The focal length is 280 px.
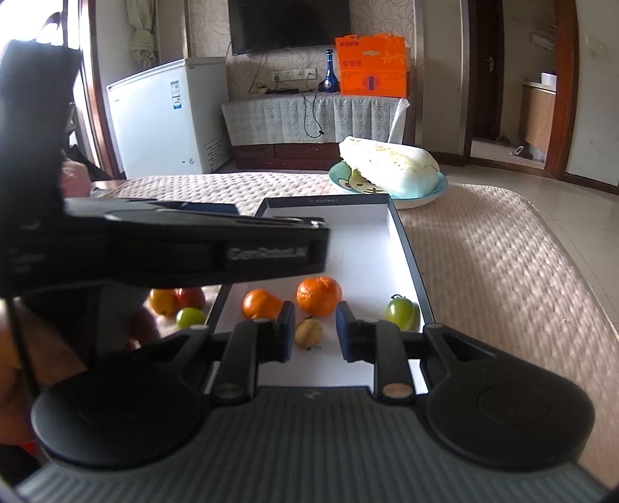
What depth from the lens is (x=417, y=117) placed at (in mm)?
1887

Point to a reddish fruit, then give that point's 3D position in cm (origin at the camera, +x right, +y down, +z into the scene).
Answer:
[191, 298], at (-12.2, 6.1, 26.4)

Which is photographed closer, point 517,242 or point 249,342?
point 249,342

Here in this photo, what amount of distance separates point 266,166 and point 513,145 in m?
2.770

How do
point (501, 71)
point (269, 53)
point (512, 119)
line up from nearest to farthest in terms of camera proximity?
1. point (269, 53)
2. point (501, 71)
3. point (512, 119)

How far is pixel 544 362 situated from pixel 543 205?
6.221ft

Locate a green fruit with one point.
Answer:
(402, 312)

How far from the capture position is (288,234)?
0.371ft

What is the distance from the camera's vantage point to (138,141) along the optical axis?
1.809 m

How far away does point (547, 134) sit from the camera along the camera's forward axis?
78.99 inches

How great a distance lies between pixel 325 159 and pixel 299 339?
1722 mm

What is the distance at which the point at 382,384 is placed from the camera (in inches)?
2.33

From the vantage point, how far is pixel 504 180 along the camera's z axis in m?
1.843

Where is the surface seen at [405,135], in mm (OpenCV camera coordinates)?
(638, -710, 1840)

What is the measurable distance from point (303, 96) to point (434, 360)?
1.831m

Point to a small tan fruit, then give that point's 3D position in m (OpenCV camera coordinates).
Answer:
[308, 333], at (-0.004, 0.077, 0.223)

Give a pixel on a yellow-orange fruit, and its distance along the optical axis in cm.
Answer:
(162, 302), 26.1 cm

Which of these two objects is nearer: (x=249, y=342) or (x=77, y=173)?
(x=249, y=342)

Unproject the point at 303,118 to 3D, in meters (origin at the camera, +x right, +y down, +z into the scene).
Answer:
(-0.062, -0.754, 1.720)

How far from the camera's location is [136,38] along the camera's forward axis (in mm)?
1748

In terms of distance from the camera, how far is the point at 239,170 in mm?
2062
